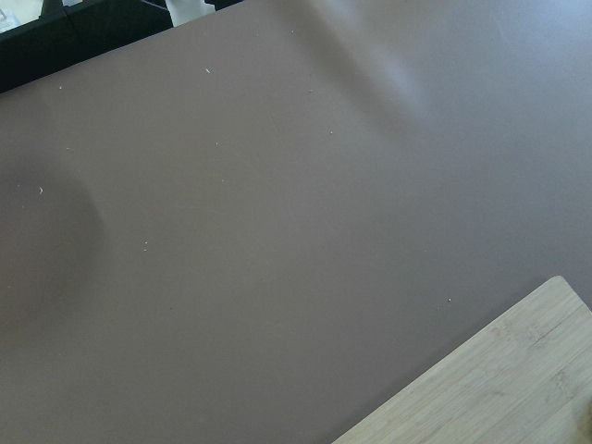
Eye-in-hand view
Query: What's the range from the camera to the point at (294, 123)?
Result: approx. 47.3 cm
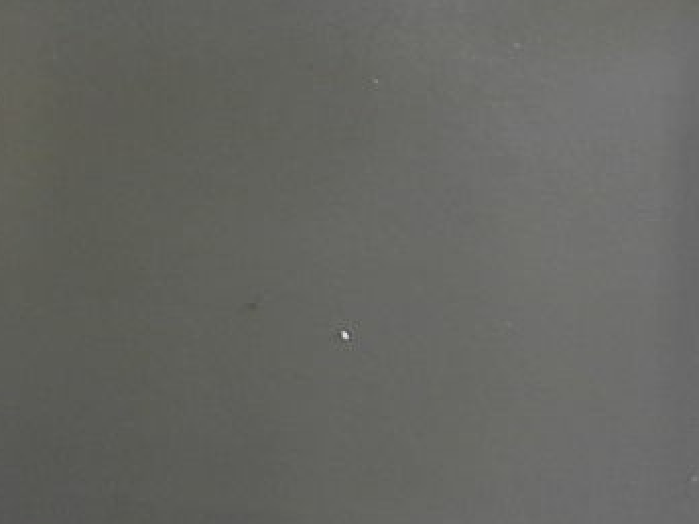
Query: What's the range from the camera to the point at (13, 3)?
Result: approx. 37.5 cm
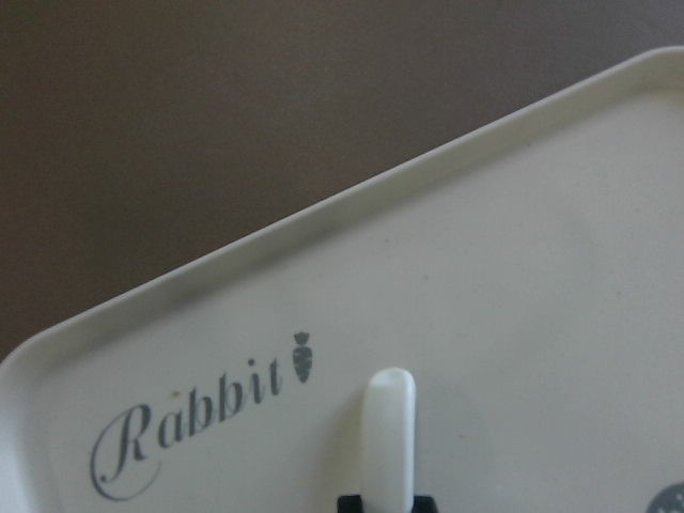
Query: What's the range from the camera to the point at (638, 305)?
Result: approx. 17.3 cm
